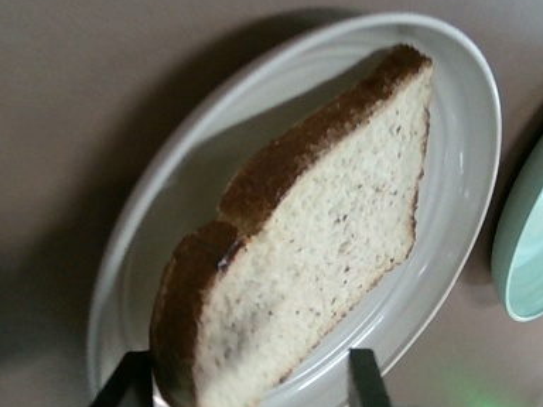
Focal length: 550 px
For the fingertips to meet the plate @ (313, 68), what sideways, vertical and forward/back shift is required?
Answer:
The gripper-frame move from the fingertips to the plate @ (313, 68) is 1.9 centimeters to the right, 9.5 centimeters up and 3.3 centimeters forward.
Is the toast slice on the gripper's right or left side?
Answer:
The side of the gripper that the toast slice is on is the right.
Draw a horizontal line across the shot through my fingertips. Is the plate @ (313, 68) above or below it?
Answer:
In the shot, the plate @ (313, 68) is above the fingertips.
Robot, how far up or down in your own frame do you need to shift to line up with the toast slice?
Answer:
In the gripper frame, the vertical correction needed to align with the toast slice is 4.7 centimeters up.
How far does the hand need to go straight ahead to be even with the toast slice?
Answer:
Moving straight along its axis, the tool tip reaches the level of the toast slice after 1.3 centimeters.
